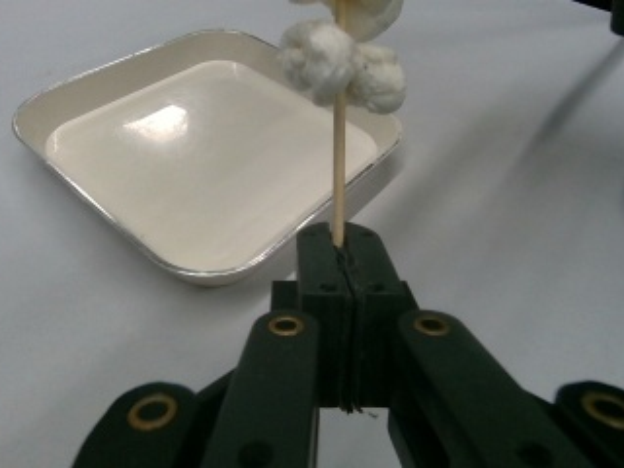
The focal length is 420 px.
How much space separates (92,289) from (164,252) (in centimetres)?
3.1

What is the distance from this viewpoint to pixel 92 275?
0.535 ft

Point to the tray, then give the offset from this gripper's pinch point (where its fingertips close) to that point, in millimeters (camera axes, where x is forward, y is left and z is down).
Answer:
(199,147), offset (103, 62, -53)

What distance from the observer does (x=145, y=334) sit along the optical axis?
151mm

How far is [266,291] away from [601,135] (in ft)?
0.792

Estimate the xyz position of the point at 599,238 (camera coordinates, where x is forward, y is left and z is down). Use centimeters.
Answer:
(21.3, -14.1, 0.2)

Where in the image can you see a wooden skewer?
(340, 166)

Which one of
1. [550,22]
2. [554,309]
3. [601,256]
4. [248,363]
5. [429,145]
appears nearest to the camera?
[248,363]

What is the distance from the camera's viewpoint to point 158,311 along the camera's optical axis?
0.158m

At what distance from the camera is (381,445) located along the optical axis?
13.8cm

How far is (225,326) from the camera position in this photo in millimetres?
157

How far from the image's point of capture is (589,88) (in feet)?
1.025

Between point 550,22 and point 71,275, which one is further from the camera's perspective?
point 550,22

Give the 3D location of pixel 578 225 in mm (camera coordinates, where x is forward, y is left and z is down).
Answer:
(218, -133, -4)

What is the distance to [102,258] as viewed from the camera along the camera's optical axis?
169 millimetres

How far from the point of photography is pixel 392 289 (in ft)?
0.265

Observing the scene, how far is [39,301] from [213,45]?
7.44 inches

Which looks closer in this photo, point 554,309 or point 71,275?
point 71,275

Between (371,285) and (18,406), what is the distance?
124mm
